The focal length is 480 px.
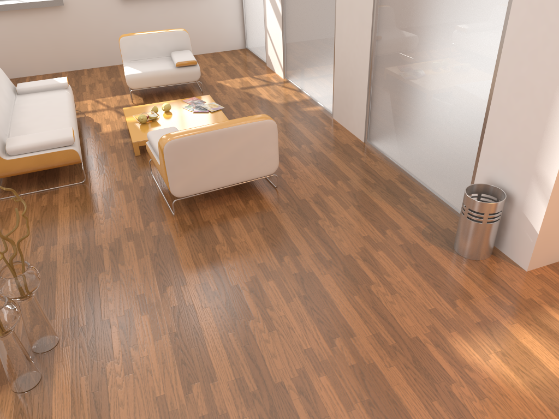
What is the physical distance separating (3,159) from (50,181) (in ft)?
1.55

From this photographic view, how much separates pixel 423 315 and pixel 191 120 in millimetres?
3248

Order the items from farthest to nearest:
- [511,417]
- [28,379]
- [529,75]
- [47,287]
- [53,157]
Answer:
[53,157]
[47,287]
[529,75]
[28,379]
[511,417]

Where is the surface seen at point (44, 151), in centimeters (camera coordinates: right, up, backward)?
(-198, 49, -407)

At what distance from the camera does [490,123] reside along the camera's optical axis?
123 inches

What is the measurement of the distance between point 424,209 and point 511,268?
0.82m

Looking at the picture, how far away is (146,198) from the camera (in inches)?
159

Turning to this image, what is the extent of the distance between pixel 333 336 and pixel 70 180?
9.55 feet

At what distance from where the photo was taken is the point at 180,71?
19.7ft

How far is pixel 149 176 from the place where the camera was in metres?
4.38

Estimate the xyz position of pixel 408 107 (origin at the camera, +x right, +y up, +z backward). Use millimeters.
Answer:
(1065, 844, -3994)

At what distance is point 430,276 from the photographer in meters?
3.11

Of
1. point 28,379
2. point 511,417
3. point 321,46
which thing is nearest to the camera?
point 511,417

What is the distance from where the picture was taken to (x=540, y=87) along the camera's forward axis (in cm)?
271

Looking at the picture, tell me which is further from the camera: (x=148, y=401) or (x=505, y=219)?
(x=505, y=219)

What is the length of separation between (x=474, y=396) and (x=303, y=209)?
1.89 metres

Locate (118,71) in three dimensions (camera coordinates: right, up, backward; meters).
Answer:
(-2.39, 2.06, -7.19)

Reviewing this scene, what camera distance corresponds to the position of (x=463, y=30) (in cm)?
321

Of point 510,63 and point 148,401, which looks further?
point 510,63

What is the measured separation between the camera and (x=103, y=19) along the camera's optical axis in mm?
7096

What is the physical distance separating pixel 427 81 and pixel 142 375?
2.85 m

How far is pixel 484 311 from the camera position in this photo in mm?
2834

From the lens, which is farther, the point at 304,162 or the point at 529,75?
the point at 304,162
